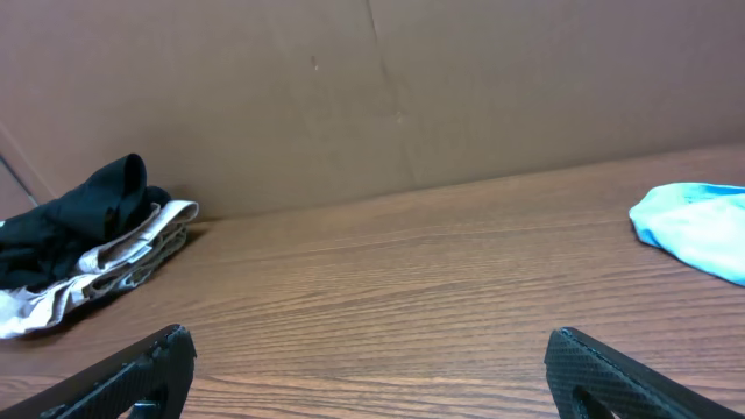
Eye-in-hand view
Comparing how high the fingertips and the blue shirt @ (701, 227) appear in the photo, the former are lower.
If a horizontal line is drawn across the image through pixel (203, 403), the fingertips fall above it.
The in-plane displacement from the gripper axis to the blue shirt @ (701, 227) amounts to 311 mm right and 92 mm down.
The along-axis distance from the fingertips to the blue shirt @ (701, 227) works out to 243 mm.
